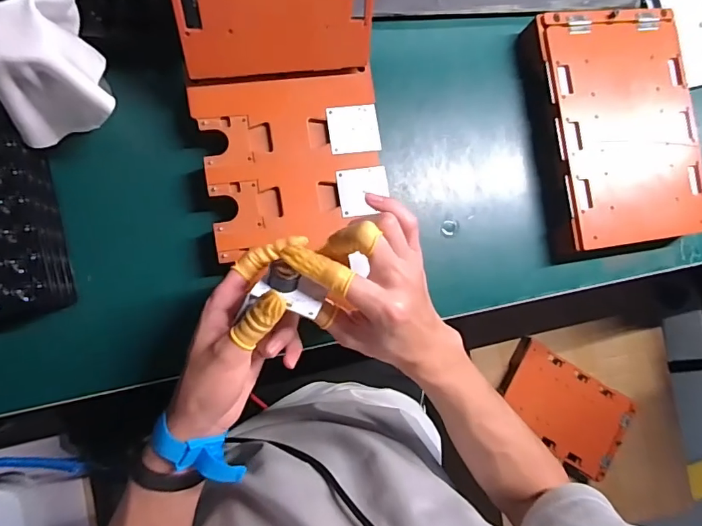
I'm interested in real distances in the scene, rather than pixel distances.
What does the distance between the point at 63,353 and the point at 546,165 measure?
525 mm

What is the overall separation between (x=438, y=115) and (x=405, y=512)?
0.379m

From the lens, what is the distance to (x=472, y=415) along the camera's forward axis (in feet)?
1.320

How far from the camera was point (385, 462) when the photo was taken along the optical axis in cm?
39.7

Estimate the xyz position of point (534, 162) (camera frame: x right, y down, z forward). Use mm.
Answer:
(202, -111, 517)

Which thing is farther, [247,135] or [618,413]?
[618,413]

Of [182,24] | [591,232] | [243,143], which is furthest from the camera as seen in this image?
[591,232]

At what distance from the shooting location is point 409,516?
325 millimetres

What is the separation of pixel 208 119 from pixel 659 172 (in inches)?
18.10

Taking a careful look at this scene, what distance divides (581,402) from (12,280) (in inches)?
33.51

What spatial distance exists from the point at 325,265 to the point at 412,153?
9.07 inches

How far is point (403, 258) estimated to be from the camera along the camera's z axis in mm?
329

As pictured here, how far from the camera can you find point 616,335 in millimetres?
906

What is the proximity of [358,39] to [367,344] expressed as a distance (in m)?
0.269

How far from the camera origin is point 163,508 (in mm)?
368

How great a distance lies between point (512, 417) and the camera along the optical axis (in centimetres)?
43.2

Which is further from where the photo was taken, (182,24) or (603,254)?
(603,254)

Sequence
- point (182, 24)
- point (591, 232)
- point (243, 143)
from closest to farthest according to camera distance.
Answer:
1. point (182, 24)
2. point (243, 143)
3. point (591, 232)

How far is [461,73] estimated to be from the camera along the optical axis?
506 mm

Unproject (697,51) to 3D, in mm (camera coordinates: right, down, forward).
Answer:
(402, -246, 545)

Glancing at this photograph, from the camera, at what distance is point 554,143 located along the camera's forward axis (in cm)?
49.1

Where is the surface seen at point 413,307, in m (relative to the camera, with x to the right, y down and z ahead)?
(0.044, 0.032, 0.334)

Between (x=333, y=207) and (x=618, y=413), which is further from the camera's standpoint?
(x=618, y=413)
